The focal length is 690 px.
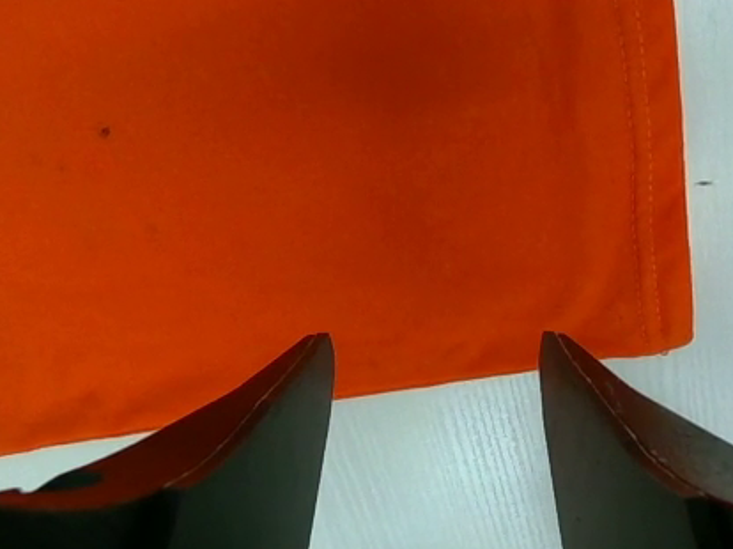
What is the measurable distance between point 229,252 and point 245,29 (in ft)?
0.26

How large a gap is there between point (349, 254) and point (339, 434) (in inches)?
3.26

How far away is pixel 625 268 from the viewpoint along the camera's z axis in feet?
0.78

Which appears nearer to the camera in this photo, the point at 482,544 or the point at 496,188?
the point at 496,188

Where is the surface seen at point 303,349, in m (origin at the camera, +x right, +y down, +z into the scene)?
(-0.012, 0.015, 0.139)

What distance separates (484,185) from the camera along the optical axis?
235 mm

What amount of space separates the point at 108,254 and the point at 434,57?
0.453 ft

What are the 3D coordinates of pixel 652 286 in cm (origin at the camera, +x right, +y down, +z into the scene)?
(10.2, 0.4, 23.8)

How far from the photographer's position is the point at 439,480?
29.3cm

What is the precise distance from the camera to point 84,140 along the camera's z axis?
9.66 inches

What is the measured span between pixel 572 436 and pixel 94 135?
197 mm

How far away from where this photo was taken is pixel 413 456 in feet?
0.95

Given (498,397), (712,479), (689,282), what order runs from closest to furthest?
(712,479), (689,282), (498,397)

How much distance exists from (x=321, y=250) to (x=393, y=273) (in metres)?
0.03

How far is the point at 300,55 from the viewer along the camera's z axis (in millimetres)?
225

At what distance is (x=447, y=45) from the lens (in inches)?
8.56

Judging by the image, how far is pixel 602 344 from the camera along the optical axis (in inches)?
9.88

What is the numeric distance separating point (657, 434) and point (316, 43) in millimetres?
174

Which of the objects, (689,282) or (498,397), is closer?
(689,282)

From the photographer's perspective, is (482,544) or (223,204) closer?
(223,204)

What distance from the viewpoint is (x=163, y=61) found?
0.23 m

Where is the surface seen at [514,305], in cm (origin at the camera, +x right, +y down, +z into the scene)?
(5.5, 1.1, 25.1)

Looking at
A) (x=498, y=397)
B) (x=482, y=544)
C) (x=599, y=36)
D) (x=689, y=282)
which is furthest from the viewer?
(x=482, y=544)
